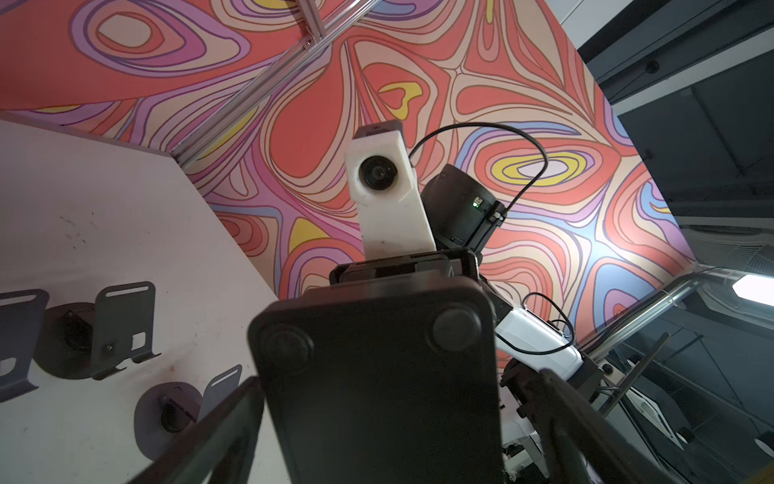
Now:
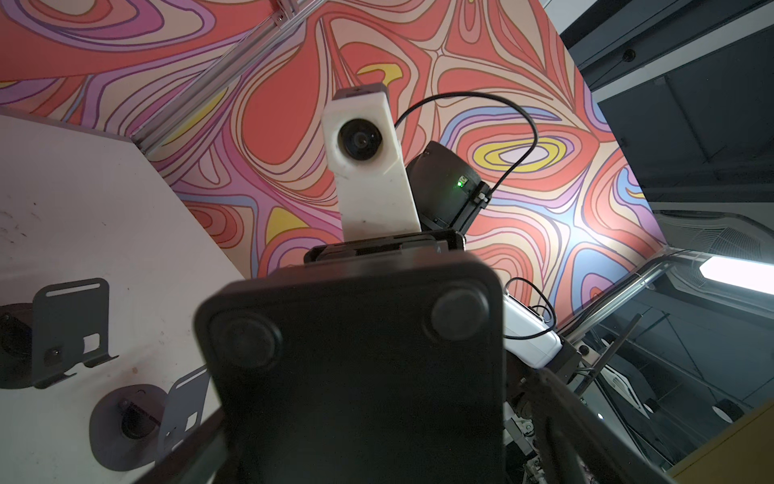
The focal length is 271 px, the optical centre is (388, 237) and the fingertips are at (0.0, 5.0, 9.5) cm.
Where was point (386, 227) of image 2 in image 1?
[403, 246]
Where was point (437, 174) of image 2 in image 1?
[453, 195]
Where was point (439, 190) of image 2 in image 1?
[455, 210]
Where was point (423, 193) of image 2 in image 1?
[439, 212]
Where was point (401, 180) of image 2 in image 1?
[416, 204]
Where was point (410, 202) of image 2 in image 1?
[425, 224]
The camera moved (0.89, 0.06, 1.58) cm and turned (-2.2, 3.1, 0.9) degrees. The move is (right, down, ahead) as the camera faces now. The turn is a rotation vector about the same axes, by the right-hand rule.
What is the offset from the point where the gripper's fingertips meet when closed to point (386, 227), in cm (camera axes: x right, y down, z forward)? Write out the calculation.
In image 1: (403, 246)
Lens distortion: small
Without the rotation = (403, 246) rotated by (2.2, -3.1, -0.9) degrees = (388, 235)
Shift in y = 235 - 227 = 8 px, too small to triangulate
Depth by eye: about 17.5 cm
Right of the camera = (x - centre x) * depth / focal length = (386 - 388) * 17.5 / 271 = -0.1 cm
Down from the camera = (y - centre y) * depth / focal length = (227 - 237) * 17.5 / 271 = -0.6 cm
Offset = (right, down, depth) - fingertips = (-0.1, -0.6, 17.5) - (0.0, 5.0, 9.5) = (-0.1, -5.6, 8.0) cm
Between the fingers? no
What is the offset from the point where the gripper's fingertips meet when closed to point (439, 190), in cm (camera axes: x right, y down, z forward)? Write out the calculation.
In image 1: (455, 210)
Lens distortion: small
Without the rotation = (455, 210) rotated by (2.2, -3.1, -0.9) degrees = (439, 199)
Shift in y = 199 - 190 = 9 px, too small to triangulate
Depth by eye: about 23.4 cm
Right of the camera: about 4.4 cm
Down from the camera: about -3.8 cm
Offset = (right, down, depth) - fingertips = (4.4, -3.8, 23.4) - (0.0, 5.0, 9.5) = (4.4, -8.8, 13.9) cm
Between the fingers? no
